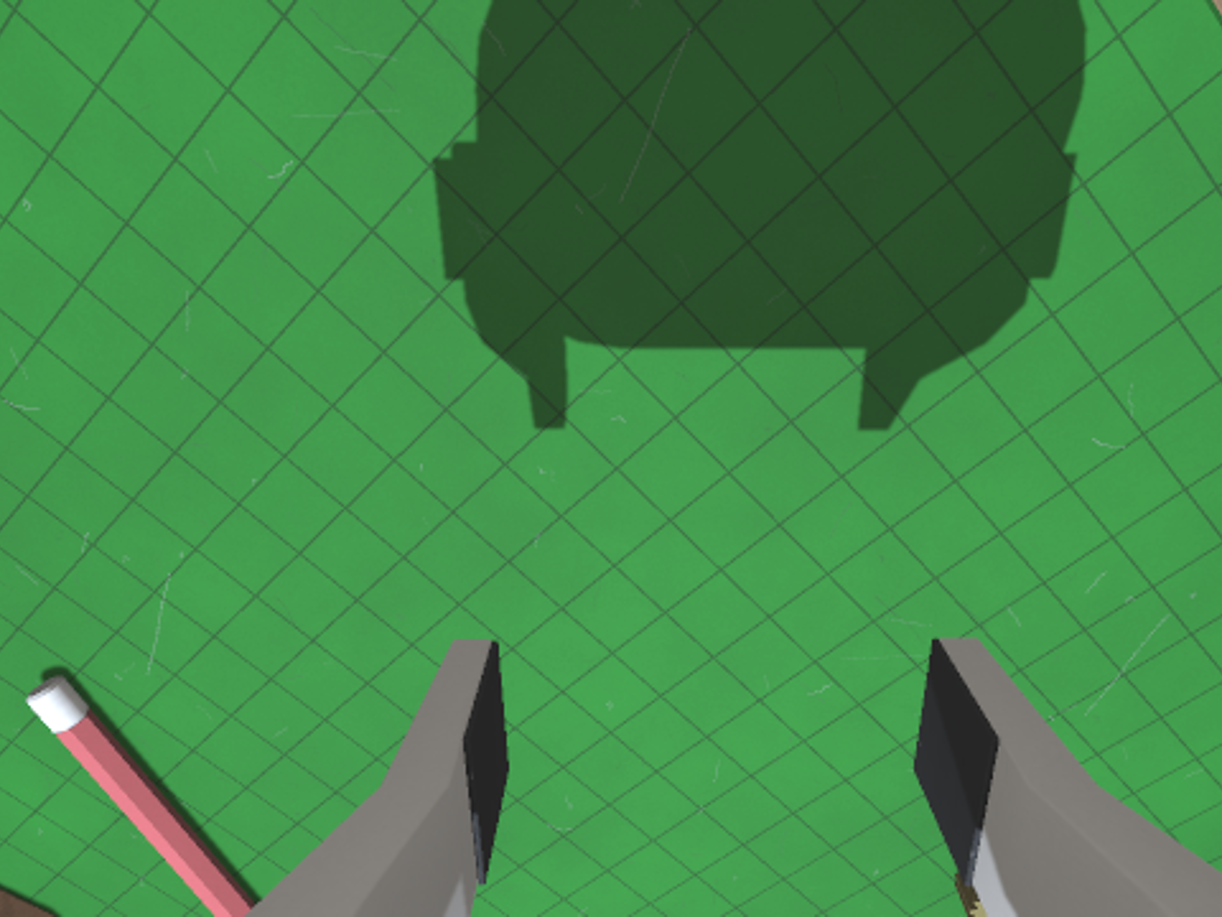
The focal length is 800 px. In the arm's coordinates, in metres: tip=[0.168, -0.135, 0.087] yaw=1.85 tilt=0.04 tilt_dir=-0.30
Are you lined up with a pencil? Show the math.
Pencil: pixel (138, 796)
Where the gripper would land: (690, 490)
Error right in the image ≈ -0.150 m
Error up in the image ≈ -0.090 m
Image right, in the arm's axes = (cos(yaw), sin(yaw)) = (cos(1.85), sin(1.85)) = (-0.276, 0.961)
Image up, in the arm's axes = (-sin(yaw), cos(yaw)) = (-0.961, -0.276)
Move = error right × image right + error up × image up = -0.150 × (-0.276, 0.961) + (-0.090) × (-0.961, -0.276) = (0.128, -0.119) m
Goal = tip + move = (0.168, -0.135) + (0.128, -0.119) = (0.296, -0.254) m
Length of the move = √(0.128² + (-0.119)²) = 0.175 m
Lined up (within 0.02 m)? 0.175 ≥ 0.02, so no
